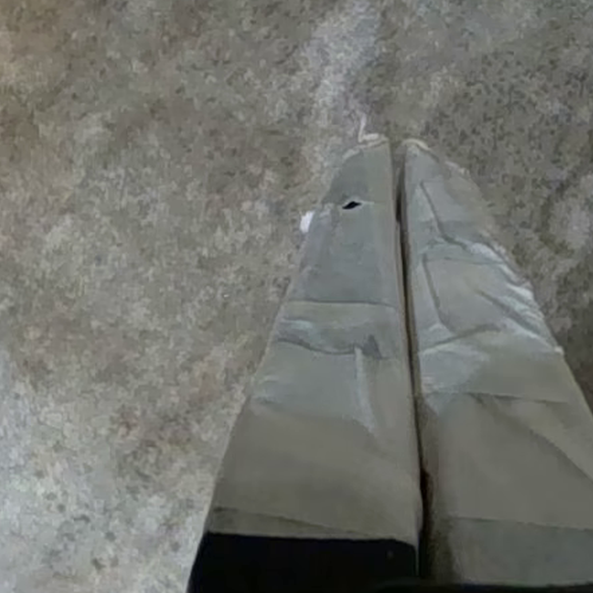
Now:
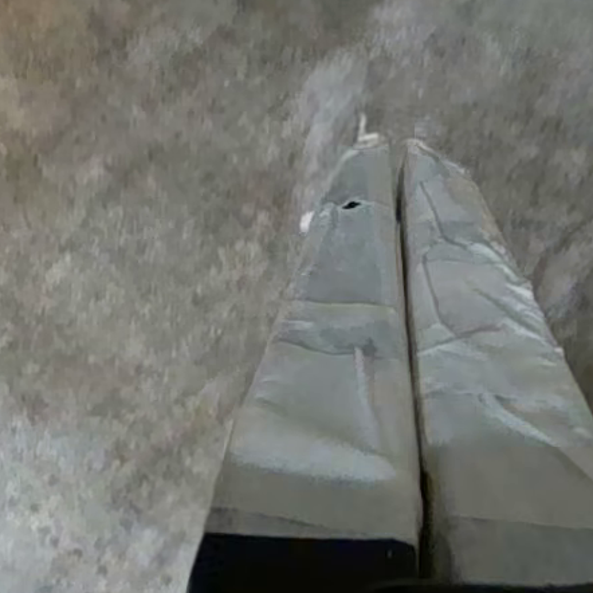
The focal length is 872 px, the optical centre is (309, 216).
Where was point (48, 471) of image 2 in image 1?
[53, 437]
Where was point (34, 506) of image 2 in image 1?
[39, 472]
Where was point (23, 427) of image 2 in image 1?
[26, 393]
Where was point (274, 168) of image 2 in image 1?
[282, 124]
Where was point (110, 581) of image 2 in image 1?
[118, 546]
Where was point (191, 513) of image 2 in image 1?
[198, 480]
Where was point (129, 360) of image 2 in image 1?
[133, 324]
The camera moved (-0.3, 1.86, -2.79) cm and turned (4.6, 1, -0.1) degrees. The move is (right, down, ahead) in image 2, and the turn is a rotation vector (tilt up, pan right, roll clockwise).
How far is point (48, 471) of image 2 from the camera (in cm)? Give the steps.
Match in image 1: (53, 437)
Lens distortion: small
With the camera's turn undone = (53, 437) rotated by (-4.6, -1, 0.1) degrees = (29, 514)
Disparity in y = 514 - 471 = 43 px
Pixels from centre = 514 - 216 = 298 px
Depth = (focal length * move down - pixels from centre * move ahead) / disparity = (872 * 1.86 - 298 * (-2.79)) / 43 = (1621.92 - (-831.42)) / 43 = 2453.34 / 43 = 57.1 cm
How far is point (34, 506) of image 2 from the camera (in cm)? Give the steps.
Match in image 1: (39, 472)
Lens distortion: small
With the camera's turn undone = (39, 472) rotated by (-4.6, -1, 0.1) degrees = (14, 551)
Disparity in y = 551 - 506 = 45 px
Pixels from centre = 551 - 216 = 335 px
Depth = (focal length * move down - pixels from centre * move ahead) / disparity = (872 * 1.86 - 335 * (-2.79)) / 45 = (1621.92 - (-934.65)) / 45 = 2556.57 / 45 = 56.8 cm
